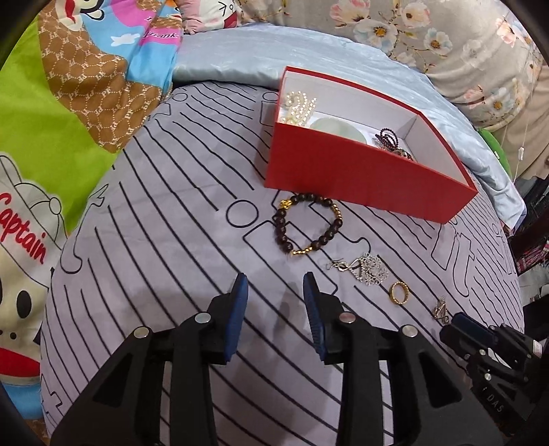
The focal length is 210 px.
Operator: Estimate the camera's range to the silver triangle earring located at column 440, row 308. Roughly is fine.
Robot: 14 cm
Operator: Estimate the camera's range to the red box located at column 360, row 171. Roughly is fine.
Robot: 16 cm
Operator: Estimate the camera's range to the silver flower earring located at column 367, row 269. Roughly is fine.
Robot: 16 cm
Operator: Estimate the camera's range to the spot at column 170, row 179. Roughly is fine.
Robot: 17 cm
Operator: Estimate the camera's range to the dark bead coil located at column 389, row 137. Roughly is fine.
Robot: 26 cm
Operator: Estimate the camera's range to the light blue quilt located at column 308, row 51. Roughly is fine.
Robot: 43 cm
